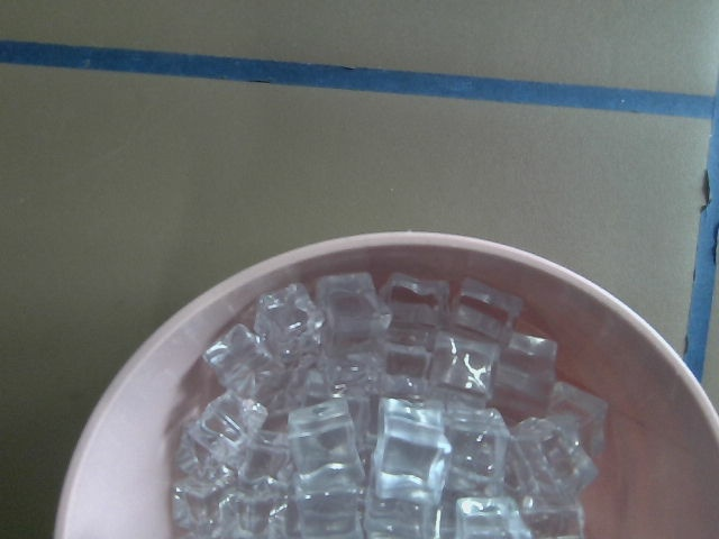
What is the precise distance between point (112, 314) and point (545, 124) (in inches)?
8.58

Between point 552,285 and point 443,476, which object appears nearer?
point 552,285

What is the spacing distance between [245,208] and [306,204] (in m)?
0.028

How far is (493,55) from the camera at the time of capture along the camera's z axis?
0.767 feet

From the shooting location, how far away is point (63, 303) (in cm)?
24.2

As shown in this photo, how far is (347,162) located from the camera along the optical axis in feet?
0.778

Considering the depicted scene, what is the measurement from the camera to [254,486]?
195 millimetres

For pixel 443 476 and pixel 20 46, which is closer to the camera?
pixel 443 476

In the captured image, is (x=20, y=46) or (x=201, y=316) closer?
(x=201, y=316)

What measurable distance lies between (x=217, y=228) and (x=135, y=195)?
40mm

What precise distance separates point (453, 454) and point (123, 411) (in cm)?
11.4

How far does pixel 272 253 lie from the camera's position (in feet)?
0.791

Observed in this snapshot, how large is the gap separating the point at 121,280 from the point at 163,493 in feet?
0.324

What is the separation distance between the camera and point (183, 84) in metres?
0.234

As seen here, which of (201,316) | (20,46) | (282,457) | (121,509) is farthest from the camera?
(20,46)

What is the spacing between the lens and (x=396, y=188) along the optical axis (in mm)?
238

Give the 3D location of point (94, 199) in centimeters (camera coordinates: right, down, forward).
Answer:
(-12.2, -3.1, 23.8)

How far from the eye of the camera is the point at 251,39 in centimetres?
23.3

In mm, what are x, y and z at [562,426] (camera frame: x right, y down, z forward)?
(74, 58, 192)

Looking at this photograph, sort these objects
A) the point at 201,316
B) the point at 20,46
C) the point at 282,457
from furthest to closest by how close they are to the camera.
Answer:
the point at 20,46 → the point at 282,457 → the point at 201,316

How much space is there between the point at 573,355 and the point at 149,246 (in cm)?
18.7

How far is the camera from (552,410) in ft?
0.641

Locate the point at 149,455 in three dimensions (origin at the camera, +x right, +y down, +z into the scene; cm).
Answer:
(-7.4, 6.6, 18.3)
